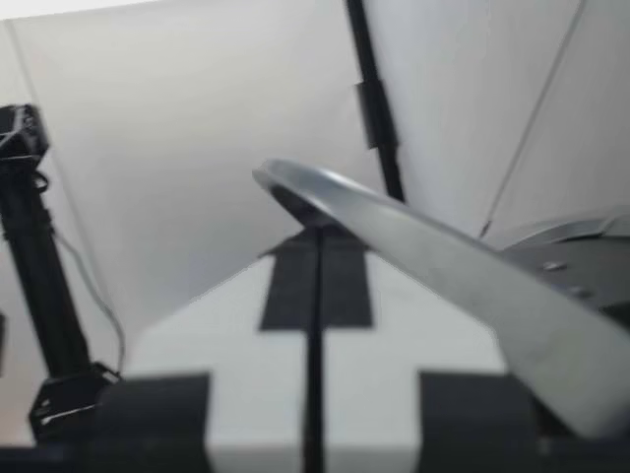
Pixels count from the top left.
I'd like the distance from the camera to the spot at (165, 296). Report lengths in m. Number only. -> 0.886
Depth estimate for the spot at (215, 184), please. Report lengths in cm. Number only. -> 83.9
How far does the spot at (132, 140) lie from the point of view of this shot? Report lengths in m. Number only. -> 0.816
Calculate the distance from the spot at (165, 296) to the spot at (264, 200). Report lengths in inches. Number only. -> 7.8
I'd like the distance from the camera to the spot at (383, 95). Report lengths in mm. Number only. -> 771
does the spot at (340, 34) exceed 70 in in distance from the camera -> no
